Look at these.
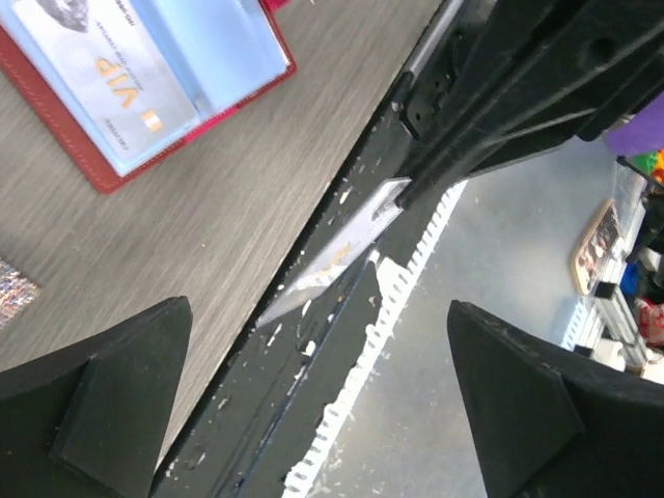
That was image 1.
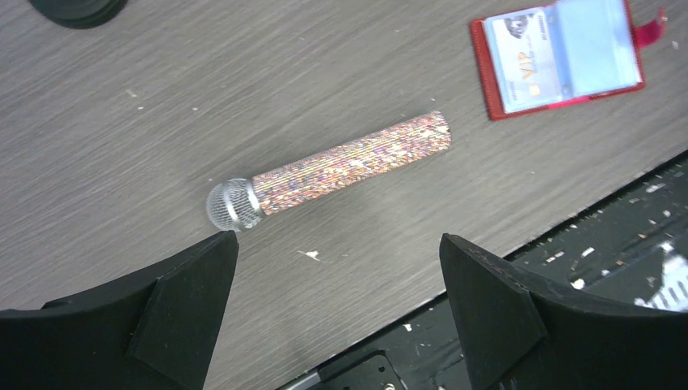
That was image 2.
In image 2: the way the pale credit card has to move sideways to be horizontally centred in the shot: left.
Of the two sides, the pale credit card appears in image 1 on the left.
